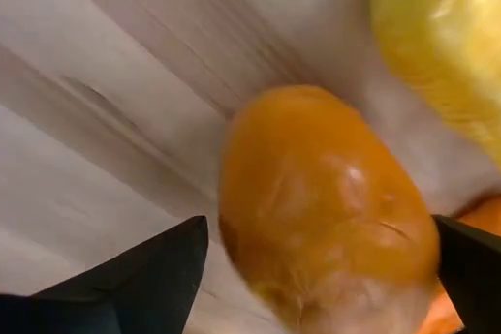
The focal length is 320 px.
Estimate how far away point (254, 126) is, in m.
0.089
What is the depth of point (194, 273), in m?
0.094
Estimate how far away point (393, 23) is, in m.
0.088
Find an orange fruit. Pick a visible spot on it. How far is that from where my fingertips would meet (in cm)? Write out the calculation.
Where the fingertips would meet: pixel (324, 229), depth ≈ 10.9 cm
Orange fruit: pixel (327, 218), depth ≈ 8.1 cm
Ahead = object depth − fingertip depth = 8.1 − 10.9 = -2.8 cm
Right of the fingertips ≈ -0.2 cm
Down from the fingertips ≈ -0.8 cm
Straight-line distance = √(ahead² + right² + down²) = √((-2.8)² + (-0.2)² + (-0.8)²) = 2.9 cm
